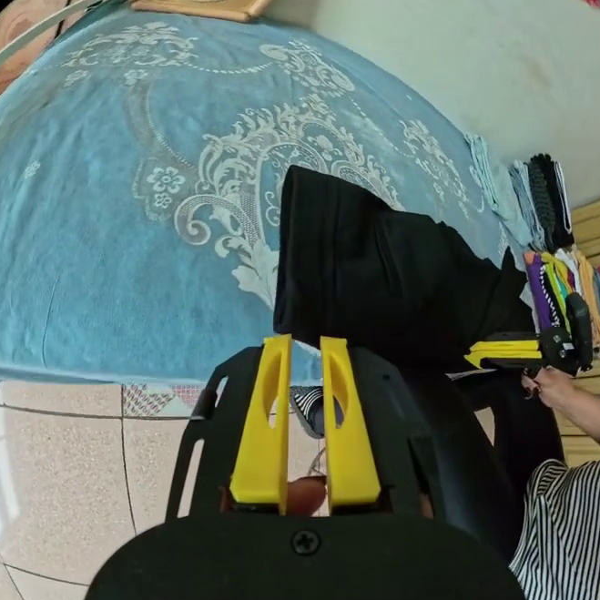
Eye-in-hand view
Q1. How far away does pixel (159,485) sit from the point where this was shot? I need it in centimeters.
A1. The depth is 68.0 cm.

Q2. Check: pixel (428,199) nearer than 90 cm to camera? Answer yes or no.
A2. Yes.

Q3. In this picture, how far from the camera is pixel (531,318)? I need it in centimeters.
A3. About 85.6 cm.

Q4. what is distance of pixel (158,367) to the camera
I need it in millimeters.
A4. Looks like 261 mm.

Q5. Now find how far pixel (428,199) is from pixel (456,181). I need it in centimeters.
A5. It comes to 33.1 cm.

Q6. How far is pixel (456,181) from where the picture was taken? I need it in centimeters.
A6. It's roughly 80.2 cm from the lens.

